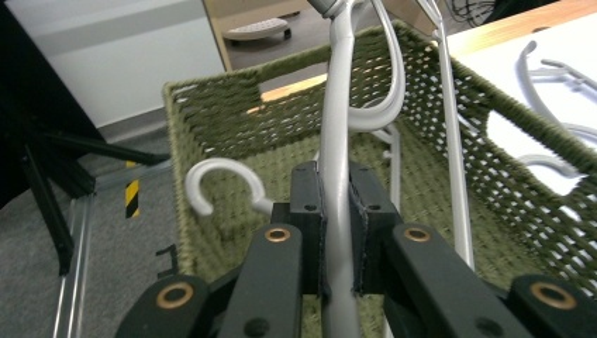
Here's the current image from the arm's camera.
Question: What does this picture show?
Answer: It shows a black robot gripper holding a pale plastic hanger above a woven basket.

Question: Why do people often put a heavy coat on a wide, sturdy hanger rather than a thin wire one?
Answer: A wide, sturdy hanger supports the weight and helps the shoulders keep their shape.

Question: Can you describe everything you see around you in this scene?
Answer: My black gripper is closed around a pale grey plastic hanger, held over a green woven basket with more pale plastic pieces in it. To the right, similar curved pieces lie on a white surface beside a strip of wood. On the left there is grey carpet with a black and yellow striped mark and some dark and metallic framework.

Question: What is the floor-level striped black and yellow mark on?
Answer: It is on the grey carpet, to the left of the basket.

Question: The green woven basket at column 233, row 120 from the spot at pixel column 162, row 113, distance in millimetres? Tell me briefly.
Answer: Looks like 1194 mm.

